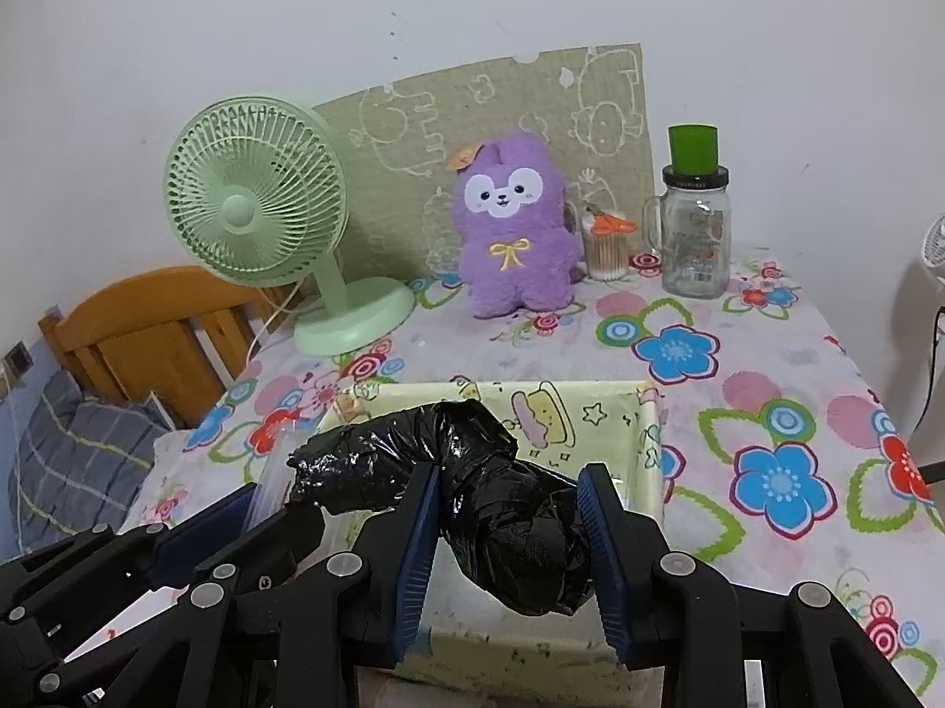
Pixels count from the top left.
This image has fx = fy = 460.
would the purple plush toy be more than 50 millimetres across
Yes or no?
Answer:
Yes.
Give me the depth of the purple plush toy. Reply in plain English.
Answer:
Close to 486 millimetres.
